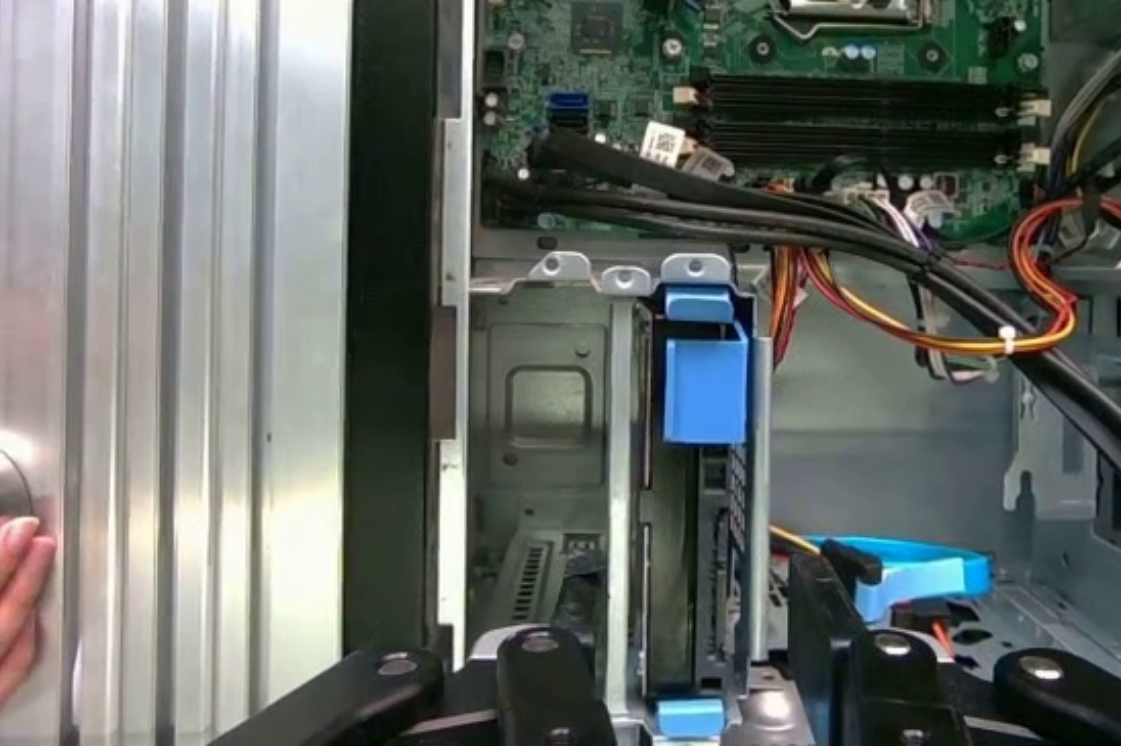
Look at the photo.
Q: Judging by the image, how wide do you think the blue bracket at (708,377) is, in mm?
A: About 21 millimeters
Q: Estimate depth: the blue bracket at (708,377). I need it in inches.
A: About 8.1 inches
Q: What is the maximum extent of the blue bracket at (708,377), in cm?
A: About 4.0 centimeters
